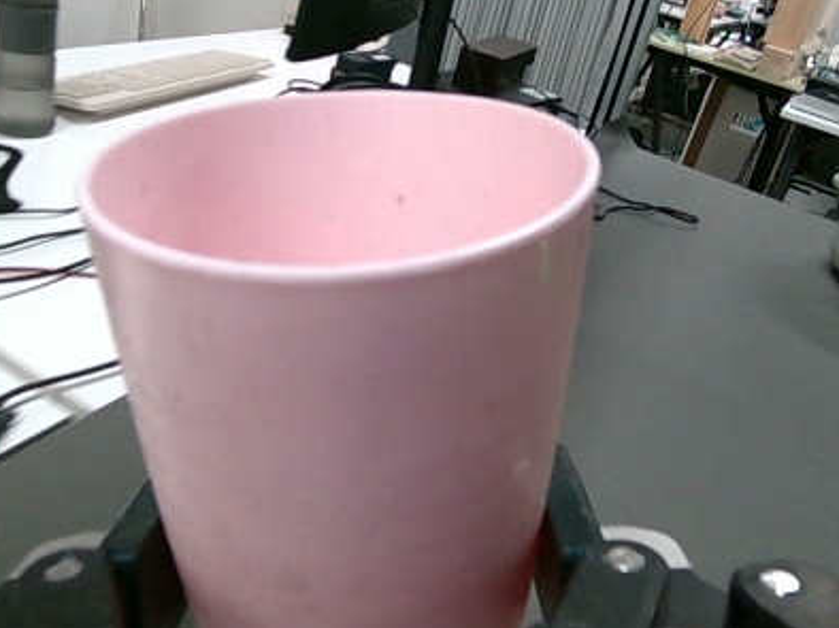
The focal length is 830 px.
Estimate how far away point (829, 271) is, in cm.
115.0
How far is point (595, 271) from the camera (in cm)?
96.0
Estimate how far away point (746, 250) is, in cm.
115.2
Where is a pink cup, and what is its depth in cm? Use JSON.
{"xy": [341, 273], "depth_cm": 8.2}
